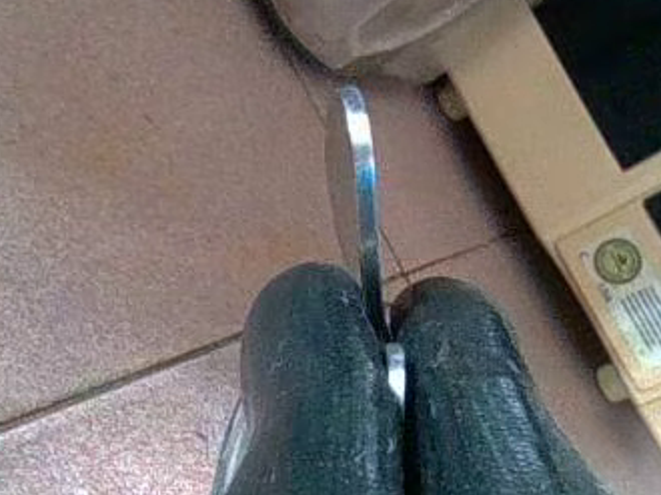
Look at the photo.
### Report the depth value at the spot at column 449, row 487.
6.3 centimeters.

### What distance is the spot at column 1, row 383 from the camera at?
14.2 centimeters.

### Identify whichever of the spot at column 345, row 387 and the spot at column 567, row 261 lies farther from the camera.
The spot at column 567, row 261.

